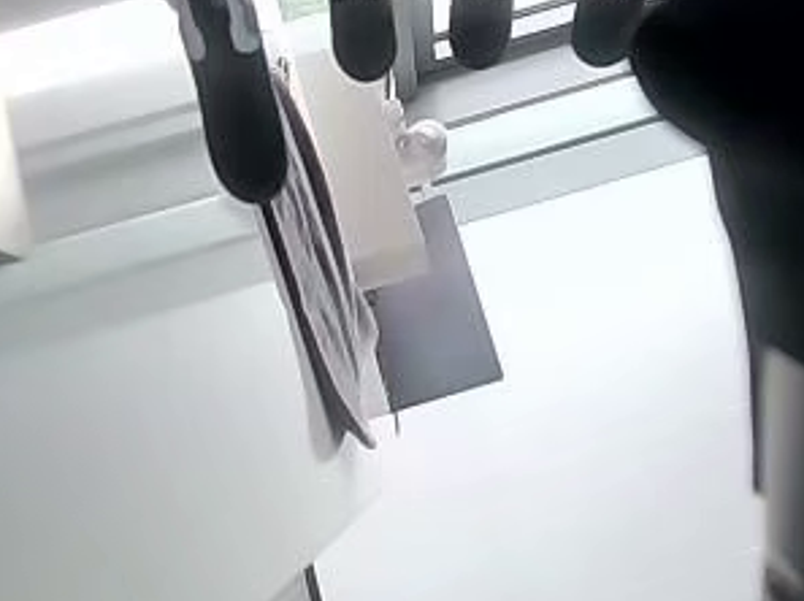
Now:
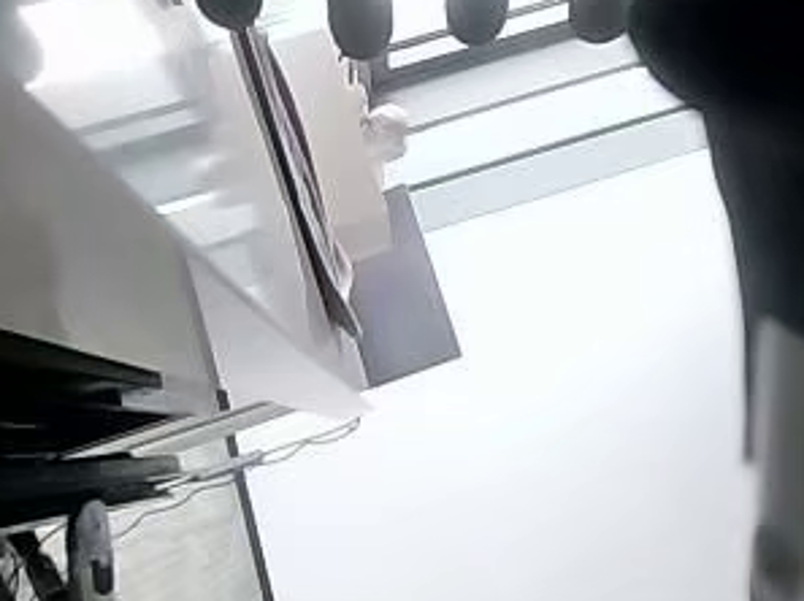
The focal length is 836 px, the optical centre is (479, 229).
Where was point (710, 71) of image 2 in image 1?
on the gripper
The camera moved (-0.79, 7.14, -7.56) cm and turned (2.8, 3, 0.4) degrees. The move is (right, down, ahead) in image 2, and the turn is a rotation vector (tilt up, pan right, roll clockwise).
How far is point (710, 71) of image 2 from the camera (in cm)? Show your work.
In image 1: it moves with the camera, so can't triangulate
Estimated depth ≈ 6.2 cm
